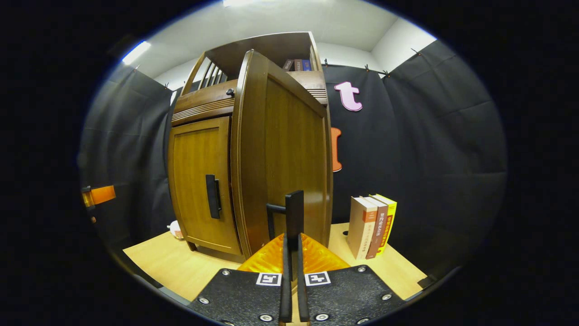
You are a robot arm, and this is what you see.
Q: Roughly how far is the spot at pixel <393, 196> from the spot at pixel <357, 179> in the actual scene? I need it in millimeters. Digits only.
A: 339
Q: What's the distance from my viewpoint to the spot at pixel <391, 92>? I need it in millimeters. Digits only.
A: 860
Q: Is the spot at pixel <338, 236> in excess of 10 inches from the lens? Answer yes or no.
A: Yes
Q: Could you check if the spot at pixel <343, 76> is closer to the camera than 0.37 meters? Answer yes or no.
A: No
